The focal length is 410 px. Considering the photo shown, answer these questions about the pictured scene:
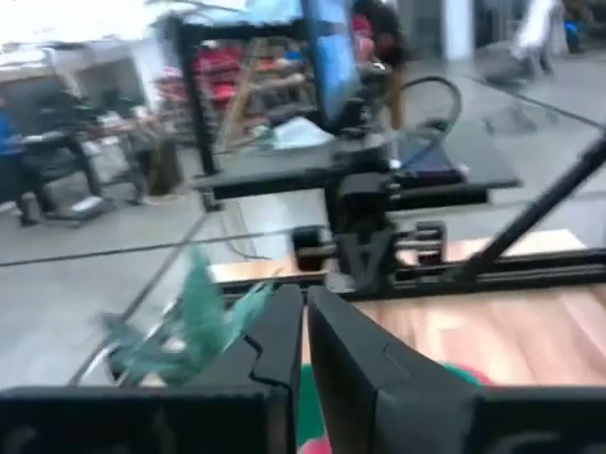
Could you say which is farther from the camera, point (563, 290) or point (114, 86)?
point (114, 86)

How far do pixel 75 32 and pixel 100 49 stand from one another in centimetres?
26.7

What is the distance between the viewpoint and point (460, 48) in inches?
178.03

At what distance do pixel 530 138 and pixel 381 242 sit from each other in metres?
3.71

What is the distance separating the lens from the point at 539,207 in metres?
0.61

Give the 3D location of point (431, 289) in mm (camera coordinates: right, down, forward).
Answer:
(208, 103, 688)

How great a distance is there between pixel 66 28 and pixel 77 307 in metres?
2.91

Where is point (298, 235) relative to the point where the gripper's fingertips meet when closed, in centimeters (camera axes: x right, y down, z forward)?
(-0.7, -0.9, 42.6)

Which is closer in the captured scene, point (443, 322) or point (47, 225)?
point (443, 322)

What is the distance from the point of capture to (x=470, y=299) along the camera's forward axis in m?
0.67

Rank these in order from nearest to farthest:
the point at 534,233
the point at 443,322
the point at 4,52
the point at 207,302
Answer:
the point at 207,302, the point at 443,322, the point at 534,233, the point at 4,52

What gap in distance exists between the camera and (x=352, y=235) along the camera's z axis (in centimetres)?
50.4

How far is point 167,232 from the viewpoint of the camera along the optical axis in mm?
3422

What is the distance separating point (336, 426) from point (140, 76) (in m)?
4.76

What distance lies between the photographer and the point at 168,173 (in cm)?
420.0

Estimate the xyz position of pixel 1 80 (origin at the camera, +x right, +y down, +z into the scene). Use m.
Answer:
(-2.973, -1.457, 3.771)

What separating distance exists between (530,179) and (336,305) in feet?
10.43

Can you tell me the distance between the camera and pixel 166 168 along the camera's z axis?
416.8cm

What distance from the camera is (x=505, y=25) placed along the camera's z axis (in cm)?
442.3

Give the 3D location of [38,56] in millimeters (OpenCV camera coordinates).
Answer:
(-2612, -1694, 3809)

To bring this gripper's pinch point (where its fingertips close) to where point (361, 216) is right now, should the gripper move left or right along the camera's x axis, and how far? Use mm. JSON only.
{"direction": "right", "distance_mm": 70}

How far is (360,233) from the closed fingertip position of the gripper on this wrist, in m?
0.40

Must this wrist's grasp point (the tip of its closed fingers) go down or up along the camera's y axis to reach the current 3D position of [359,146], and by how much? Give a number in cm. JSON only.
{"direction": "up", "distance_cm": 13.2}

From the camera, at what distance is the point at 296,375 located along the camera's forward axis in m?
0.07

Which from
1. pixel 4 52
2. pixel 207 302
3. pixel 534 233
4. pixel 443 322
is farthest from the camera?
pixel 4 52

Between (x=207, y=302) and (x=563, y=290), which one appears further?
(x=563, y=290)

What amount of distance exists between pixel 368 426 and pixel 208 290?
42.1cm
